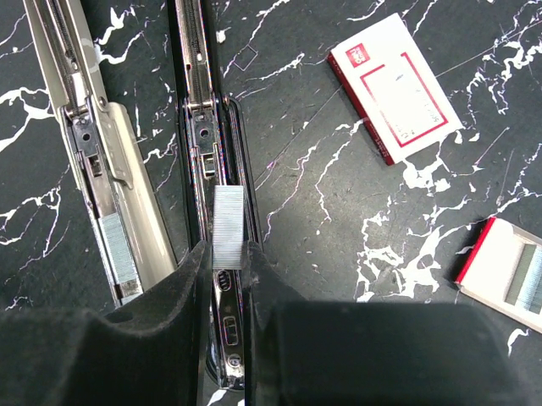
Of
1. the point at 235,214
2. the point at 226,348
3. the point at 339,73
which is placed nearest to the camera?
the point at 235,214

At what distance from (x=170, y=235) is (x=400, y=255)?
0.413 ft

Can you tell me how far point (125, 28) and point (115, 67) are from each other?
23 millimetres

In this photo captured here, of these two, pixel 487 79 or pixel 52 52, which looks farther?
pixel 487 79

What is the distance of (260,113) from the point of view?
204 mm

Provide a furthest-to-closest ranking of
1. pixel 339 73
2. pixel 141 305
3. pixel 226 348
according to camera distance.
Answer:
1. pixel 339 73
2. pixel 226 348
3. pixel 141 305

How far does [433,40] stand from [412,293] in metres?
0.137

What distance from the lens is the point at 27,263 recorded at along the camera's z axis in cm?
20.3

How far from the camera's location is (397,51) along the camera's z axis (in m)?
0.192

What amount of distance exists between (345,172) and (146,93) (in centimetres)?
12.0

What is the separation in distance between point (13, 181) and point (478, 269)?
10.19 inches

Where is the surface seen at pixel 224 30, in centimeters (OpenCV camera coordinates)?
(-2.6, -9.8, 20.6)

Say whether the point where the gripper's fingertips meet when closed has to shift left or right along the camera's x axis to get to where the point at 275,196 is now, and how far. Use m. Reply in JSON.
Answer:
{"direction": "right", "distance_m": 0.020}

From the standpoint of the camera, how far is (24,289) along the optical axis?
20.3 centimetres

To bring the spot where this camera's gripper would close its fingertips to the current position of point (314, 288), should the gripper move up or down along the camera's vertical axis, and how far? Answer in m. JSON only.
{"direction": "down", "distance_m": 0.027}

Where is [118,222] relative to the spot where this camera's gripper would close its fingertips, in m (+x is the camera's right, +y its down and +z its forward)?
(-0.057, -0.009, 0.027)

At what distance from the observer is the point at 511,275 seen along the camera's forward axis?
0.188 metres

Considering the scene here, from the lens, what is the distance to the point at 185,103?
0.175 metres

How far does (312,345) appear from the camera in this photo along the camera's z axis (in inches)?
1.26

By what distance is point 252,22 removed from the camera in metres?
0.206

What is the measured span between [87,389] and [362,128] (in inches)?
7.46

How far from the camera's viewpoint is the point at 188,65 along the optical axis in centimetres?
17.6

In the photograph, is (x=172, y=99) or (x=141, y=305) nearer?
(x=141, y=305)

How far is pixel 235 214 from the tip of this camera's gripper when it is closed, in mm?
15

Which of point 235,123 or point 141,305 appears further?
point 235,123

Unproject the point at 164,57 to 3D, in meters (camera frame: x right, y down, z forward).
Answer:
(-0.061, -0.084, 0.206)

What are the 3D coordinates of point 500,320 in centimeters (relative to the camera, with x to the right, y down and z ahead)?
(11.9, 6.1, 19.7)
